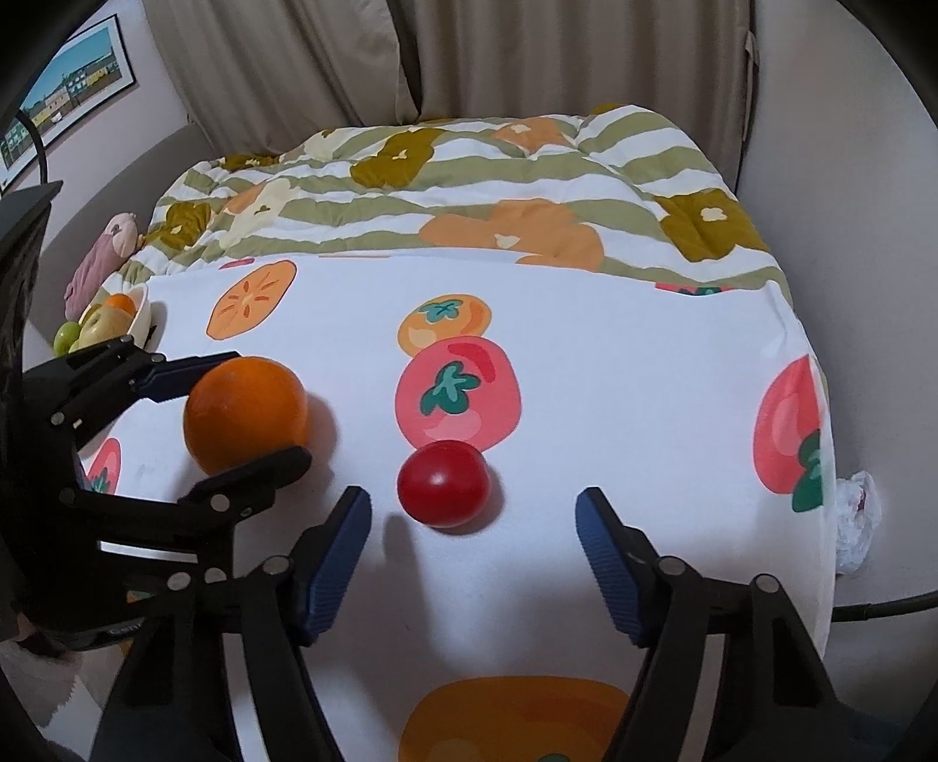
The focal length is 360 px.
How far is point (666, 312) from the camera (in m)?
0.170
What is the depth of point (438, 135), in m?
0.654
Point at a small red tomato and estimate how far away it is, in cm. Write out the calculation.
Location: (444, 485)
Endpoints: (399, 496), (488, 473)
Apparent size = sqrt((488 - 399)^2 + (496 - 473)^2) = 92 px
True size ≈ 3.2 cm
Distance = focal length * true size / apparent size = 360 * 3.2 / 92 = 12.5 cm
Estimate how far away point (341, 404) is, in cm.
16.9
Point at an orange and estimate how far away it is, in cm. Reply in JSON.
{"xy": [245, 411], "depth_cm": 12.2}
